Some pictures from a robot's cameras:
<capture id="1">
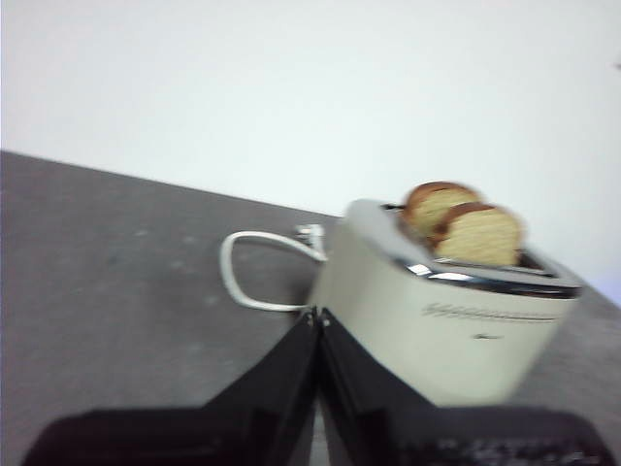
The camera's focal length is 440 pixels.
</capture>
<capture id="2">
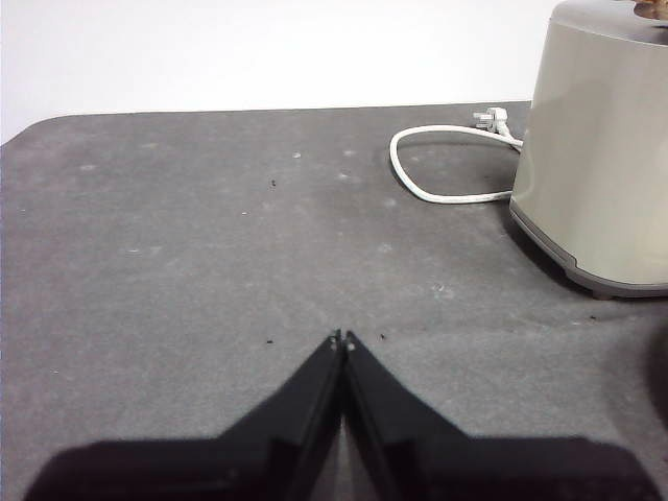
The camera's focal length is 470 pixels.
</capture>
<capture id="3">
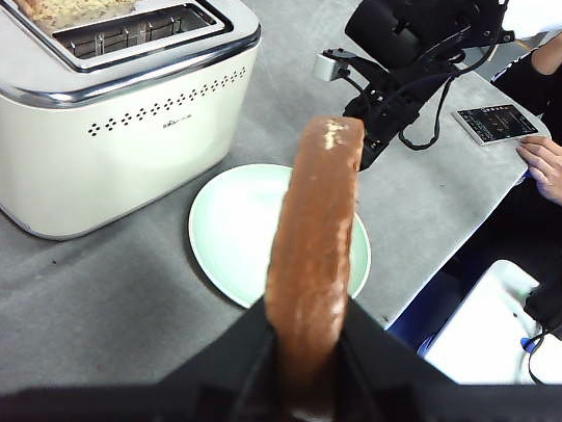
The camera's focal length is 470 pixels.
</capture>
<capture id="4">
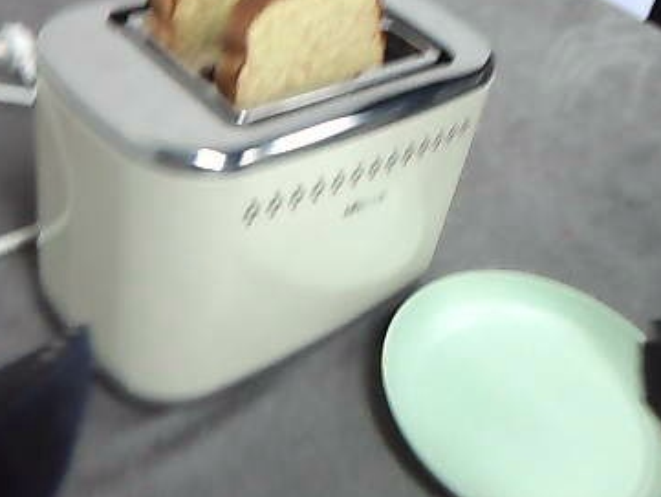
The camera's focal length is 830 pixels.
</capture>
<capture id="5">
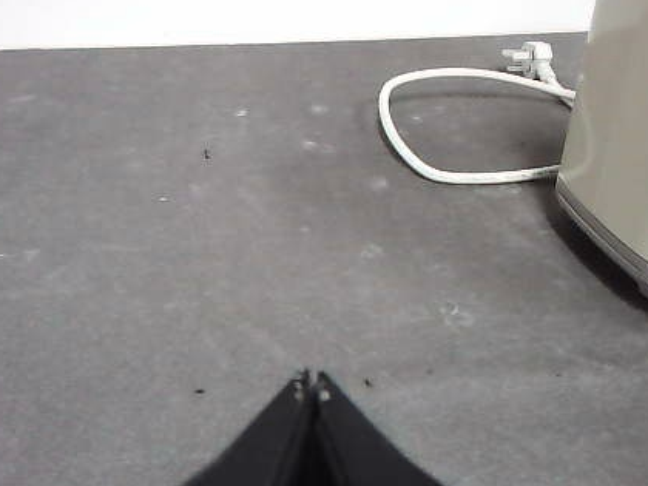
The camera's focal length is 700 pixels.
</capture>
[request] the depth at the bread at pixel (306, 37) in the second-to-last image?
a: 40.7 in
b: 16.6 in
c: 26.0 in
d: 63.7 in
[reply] b
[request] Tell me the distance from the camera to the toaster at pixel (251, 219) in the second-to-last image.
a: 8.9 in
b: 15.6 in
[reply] b
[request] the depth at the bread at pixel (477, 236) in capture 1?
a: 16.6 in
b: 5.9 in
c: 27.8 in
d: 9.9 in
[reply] a
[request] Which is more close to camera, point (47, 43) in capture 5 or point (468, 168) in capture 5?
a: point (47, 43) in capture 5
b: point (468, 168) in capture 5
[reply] b
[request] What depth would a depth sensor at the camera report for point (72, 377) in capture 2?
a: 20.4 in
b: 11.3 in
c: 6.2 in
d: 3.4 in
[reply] b
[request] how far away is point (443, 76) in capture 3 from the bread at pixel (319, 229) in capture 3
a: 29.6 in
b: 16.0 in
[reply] b
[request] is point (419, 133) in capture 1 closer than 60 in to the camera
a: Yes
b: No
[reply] a
